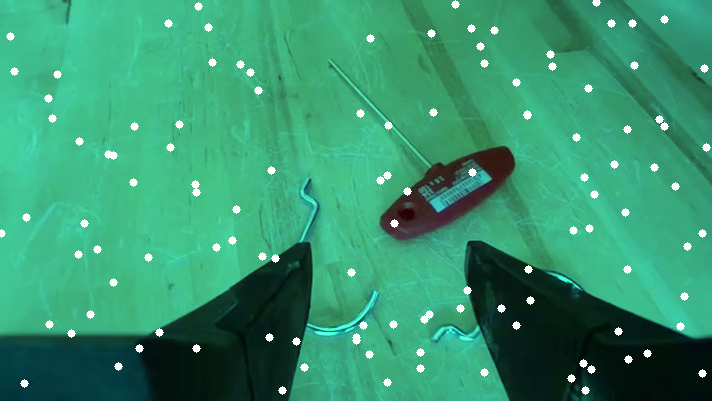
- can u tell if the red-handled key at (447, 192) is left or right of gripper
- Right
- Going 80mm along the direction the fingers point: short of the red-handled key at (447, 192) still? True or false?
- False
